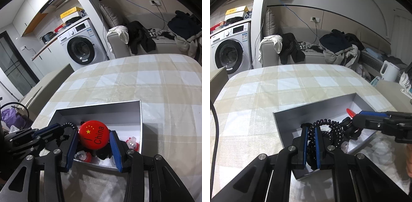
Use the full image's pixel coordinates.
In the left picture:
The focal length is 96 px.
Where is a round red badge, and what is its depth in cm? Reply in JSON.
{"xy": [94, 136], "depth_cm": 12.1}
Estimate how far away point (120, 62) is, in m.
0.390
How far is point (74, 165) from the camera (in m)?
0.169
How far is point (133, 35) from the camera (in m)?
0.753
